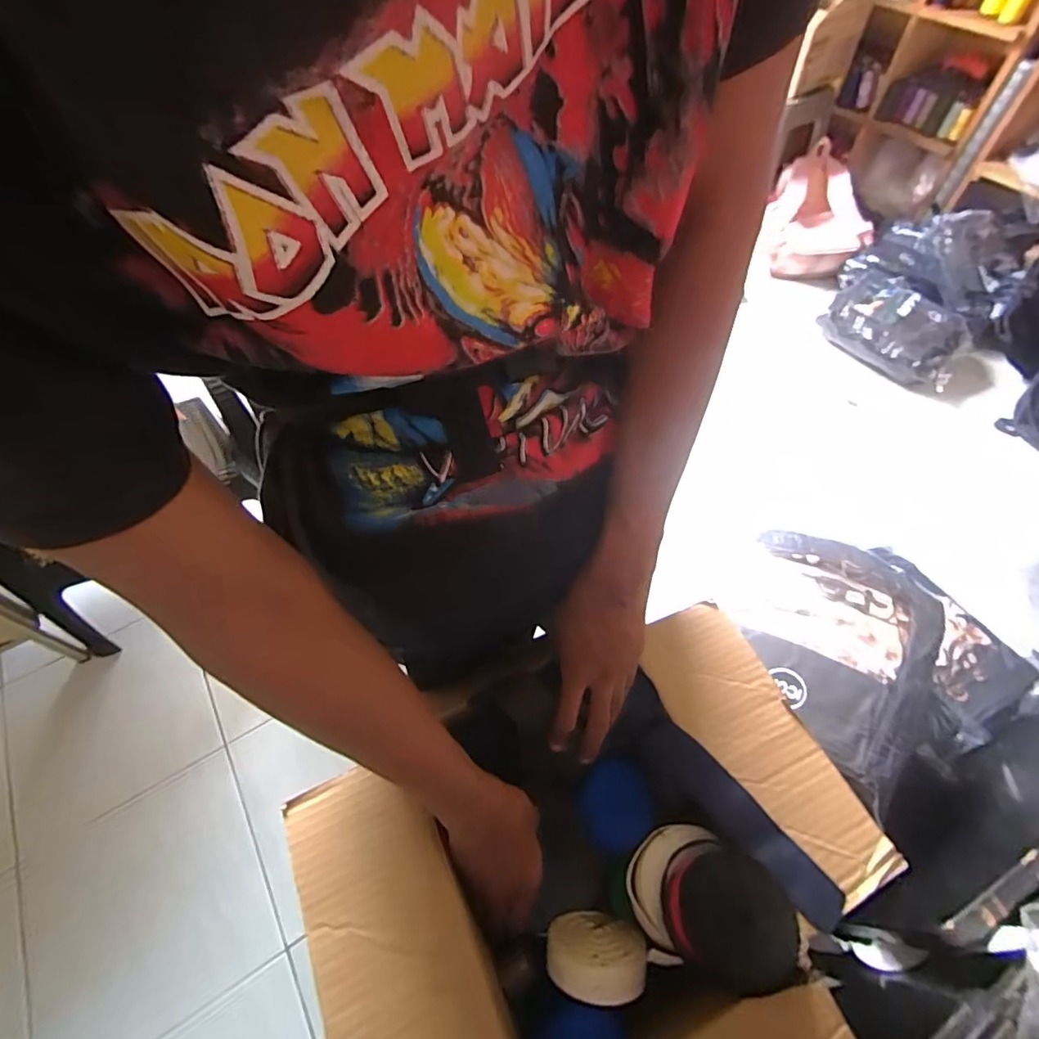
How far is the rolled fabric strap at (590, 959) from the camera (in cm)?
42.7
